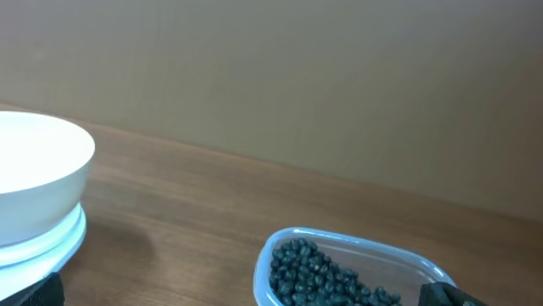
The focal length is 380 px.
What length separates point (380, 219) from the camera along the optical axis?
53.6 centimetres

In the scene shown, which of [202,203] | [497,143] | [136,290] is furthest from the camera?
[497,143]

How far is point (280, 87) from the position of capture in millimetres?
596

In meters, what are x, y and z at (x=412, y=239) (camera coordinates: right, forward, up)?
(0.185, 0.505, -0.114)

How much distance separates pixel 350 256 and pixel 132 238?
225 mm

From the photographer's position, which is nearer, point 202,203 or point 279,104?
point 202,203

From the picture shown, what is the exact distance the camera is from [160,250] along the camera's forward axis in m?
0.383

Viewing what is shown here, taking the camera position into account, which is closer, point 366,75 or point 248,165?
point 366,75

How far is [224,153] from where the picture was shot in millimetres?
634

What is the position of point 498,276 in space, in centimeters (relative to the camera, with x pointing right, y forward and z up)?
(27.3, 46.6, -14.9)

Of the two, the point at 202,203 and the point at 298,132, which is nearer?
the point at 202,203

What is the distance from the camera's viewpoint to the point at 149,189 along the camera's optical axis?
0.487m

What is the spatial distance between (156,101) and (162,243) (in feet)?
1.006

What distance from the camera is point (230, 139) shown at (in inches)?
25.07

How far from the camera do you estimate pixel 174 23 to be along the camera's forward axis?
1.889 feet

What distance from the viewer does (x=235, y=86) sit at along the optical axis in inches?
23.72

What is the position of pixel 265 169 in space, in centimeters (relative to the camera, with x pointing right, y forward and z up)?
(-1.0, 60.9, -2.7)

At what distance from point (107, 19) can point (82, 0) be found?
4.6 centimetres

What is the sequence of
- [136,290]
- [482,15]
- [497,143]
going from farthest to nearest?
[497,143]
[482,15]
[136,290]

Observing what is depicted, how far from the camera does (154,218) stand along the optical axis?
431 millimetres

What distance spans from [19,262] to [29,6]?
48.1cm

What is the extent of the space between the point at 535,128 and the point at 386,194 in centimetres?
23.4

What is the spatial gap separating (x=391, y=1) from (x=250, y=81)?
23.1cm
